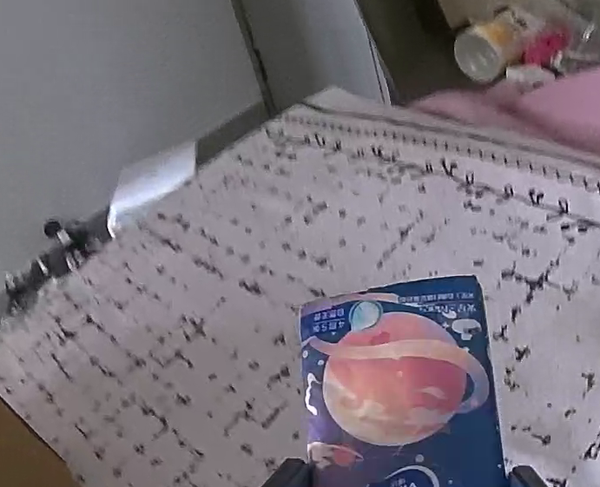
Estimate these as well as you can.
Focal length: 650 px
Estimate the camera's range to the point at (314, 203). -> Roughly 49.3 cm from the viewpoint.
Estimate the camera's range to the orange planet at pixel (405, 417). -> Roughly 13.9 cm from the viewpoint.
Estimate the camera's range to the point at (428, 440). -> Roughly 13.4 cm from the viewpoint.
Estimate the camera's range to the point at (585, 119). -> Roughly 49.3 cm from the viewpoint.
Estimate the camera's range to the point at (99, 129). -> Roughly 146.9 cm from the viewpoint.
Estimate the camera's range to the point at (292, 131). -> Roughly 59.9 cm from the viewpoint.
